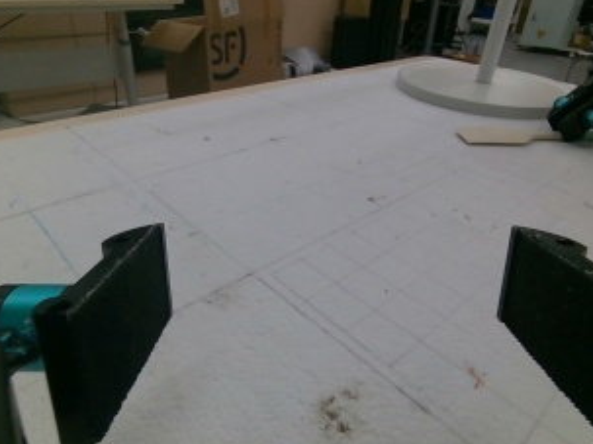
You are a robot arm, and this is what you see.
(1) Give the pixel coordinates of the spatula.
Solution: (505, 135)
